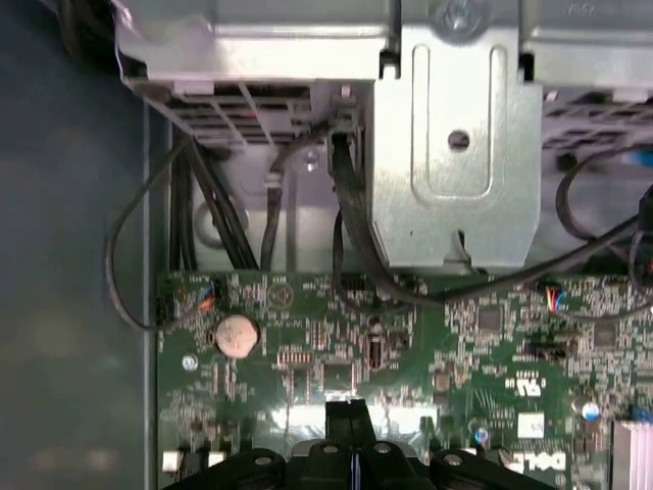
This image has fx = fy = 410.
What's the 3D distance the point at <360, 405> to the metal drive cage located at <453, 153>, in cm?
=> 9.1
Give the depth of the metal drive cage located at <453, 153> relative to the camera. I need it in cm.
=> 11.4
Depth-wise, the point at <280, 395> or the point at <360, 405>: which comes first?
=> point at <360, 405>
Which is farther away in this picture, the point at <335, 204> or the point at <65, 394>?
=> point at <335, 204>
